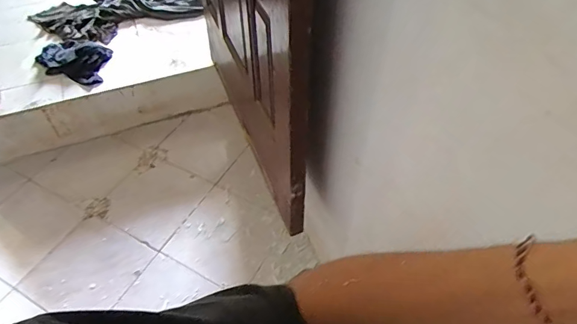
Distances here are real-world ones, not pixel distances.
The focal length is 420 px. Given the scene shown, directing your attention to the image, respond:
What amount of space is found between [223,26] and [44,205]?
0.884m

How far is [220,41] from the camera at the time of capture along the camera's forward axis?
1422 mm

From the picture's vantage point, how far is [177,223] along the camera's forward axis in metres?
1.373

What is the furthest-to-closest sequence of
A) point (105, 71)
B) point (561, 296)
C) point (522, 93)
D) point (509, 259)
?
point (105, 71), point (522, 93), point (509, 259), point (561, 296)

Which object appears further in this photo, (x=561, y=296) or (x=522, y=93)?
(x=522, y=93)

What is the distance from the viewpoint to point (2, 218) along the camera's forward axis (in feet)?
4.794

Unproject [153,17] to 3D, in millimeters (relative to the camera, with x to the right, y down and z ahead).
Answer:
(-579, -623, 1790)

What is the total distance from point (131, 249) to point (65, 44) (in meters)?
0.923

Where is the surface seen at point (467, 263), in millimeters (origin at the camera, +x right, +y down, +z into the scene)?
(104, 59, 242)

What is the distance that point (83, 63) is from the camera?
158.5 cm

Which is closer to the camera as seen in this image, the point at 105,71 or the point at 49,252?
the point at 49,252

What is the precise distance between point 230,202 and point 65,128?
70.2 centimetres

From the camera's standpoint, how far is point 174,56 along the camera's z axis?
1620mm

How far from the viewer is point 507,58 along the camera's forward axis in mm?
388

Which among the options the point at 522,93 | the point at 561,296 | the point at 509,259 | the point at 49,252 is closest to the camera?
the point at 561,296

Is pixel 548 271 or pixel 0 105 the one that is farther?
pixel 0 105

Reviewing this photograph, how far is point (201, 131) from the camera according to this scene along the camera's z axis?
1.679 m

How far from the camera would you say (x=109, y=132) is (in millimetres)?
1631

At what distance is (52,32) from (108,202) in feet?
2.712

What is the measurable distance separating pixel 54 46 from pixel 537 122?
176.0 centimetres

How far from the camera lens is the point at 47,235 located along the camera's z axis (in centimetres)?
136.6

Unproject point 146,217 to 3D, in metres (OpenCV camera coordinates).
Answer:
(-0.484, 0.189, 1.413)

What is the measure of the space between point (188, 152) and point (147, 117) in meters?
0.220
